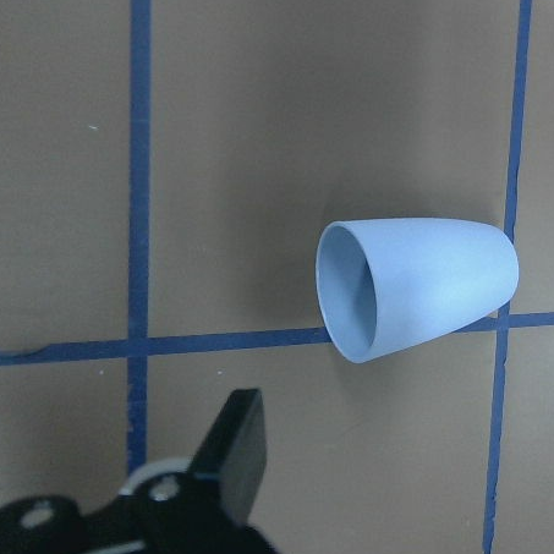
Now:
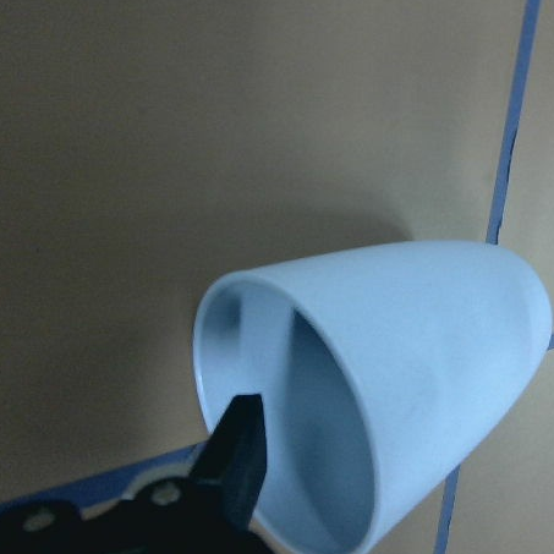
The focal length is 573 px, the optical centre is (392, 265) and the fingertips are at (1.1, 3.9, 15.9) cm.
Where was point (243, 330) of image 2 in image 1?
[340, 256]
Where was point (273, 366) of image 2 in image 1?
[353, 275]
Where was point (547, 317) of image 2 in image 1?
[506, 273]
